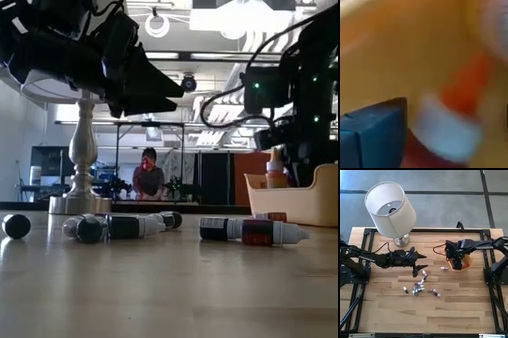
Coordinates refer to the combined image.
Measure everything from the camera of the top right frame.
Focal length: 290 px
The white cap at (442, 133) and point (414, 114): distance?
About 1.4 centimetres.

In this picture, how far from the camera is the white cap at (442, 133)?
I'd say 10.6 centimetres.

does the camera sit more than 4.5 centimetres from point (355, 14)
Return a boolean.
True

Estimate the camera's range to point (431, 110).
About 10.9 centimetres.

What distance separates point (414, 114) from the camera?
Roughly 11.3 centimetres from the viewpoint.

